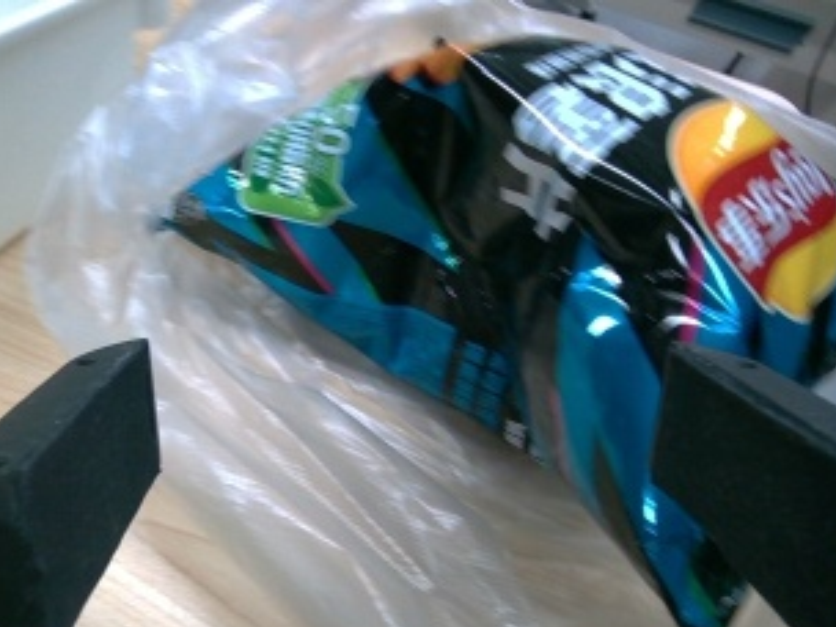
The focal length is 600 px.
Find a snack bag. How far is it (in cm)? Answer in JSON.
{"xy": [529, 213], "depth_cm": 14.9}
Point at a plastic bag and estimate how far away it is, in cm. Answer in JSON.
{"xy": [444, 598], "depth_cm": 16.6}
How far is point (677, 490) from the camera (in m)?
0.088
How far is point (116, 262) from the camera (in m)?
0.182
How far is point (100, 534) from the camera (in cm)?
7.7
